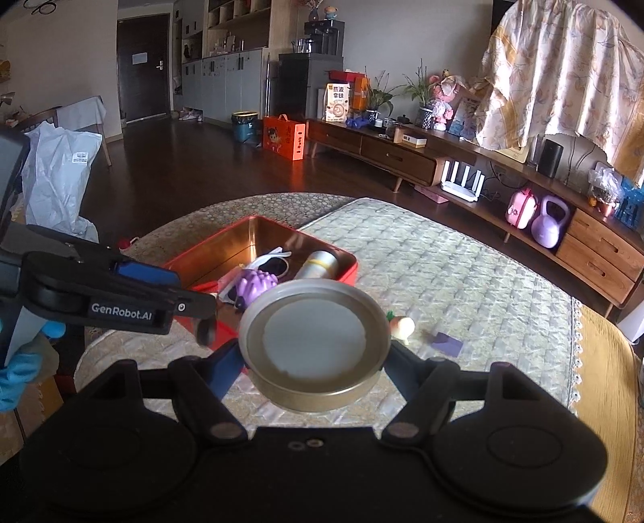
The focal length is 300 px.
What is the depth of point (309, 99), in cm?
211.2
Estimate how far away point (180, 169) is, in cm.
214.1
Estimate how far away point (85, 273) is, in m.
0.111
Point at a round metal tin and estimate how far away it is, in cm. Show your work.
Location: (316, 338)
Edge pixels: (245, 363), (388, 324)
Size in pixels = √((388 − 245)² + (363 − 324)²) = 148 px
Physical size ≈ 6.6 cm
Depth = focal length × physical size ÷ size in pixels = 300 × 6.6 ÷ 148 = 13.4 cm
